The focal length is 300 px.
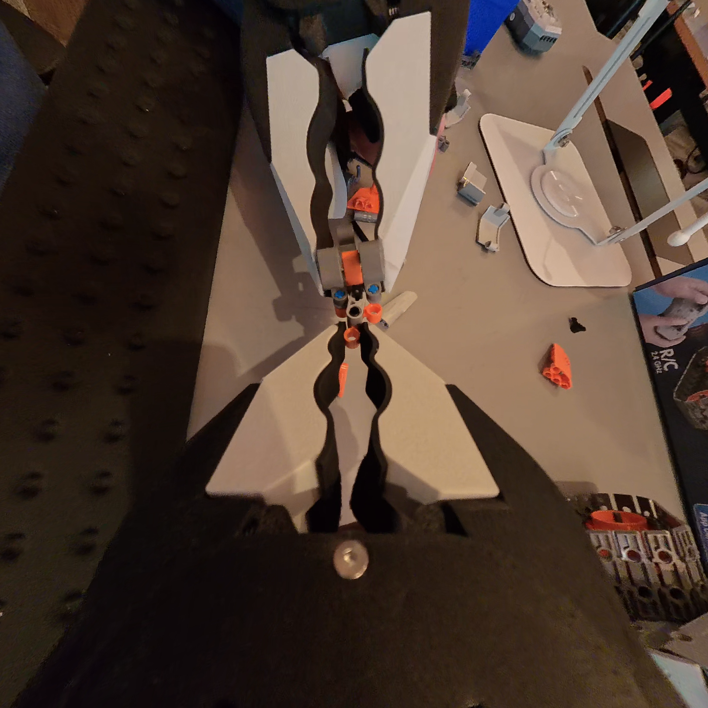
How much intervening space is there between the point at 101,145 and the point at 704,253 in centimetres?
72.7

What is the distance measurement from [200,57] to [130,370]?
0.746ft

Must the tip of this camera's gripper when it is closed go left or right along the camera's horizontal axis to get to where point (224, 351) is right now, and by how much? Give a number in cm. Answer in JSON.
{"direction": "left", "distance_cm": 7.8}

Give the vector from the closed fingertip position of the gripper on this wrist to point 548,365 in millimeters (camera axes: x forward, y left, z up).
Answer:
(115, -175, -26)

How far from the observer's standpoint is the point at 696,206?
141.1cm

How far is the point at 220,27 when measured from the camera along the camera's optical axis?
0.226m

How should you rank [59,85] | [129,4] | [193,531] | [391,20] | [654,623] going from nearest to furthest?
[193,531]
[391,20]
[654,623]
[59,85]
[129,4]

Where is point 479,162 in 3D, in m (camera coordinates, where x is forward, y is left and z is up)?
(0.323, -0.137, 0.208)

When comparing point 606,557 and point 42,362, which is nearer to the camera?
point 42,362

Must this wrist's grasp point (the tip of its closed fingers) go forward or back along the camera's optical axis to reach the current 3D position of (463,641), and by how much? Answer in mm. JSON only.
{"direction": "back", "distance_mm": 111}

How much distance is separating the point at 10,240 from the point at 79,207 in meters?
0.033

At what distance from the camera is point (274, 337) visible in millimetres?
192

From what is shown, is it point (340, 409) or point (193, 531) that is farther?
point (340, 409)

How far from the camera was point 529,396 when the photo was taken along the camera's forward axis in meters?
0.249

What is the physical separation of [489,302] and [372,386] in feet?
0.672

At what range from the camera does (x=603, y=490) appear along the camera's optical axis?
0.805ft

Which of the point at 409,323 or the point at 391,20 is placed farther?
the point at 409,323

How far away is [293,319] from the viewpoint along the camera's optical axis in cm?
20.0

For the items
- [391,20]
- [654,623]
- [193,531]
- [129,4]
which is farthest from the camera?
[129,4]

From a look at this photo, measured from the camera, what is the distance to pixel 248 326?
0.619ft

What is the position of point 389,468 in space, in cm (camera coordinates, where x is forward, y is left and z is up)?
(7.0, -0.8, -2.7)

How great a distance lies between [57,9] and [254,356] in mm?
765

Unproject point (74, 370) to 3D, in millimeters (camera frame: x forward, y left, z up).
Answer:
(135, 127, -8)

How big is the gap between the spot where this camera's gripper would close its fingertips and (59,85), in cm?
22.1

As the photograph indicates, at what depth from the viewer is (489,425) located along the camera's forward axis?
3.15 inches

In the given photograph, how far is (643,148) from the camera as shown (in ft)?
1.593

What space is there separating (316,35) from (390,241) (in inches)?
3.57
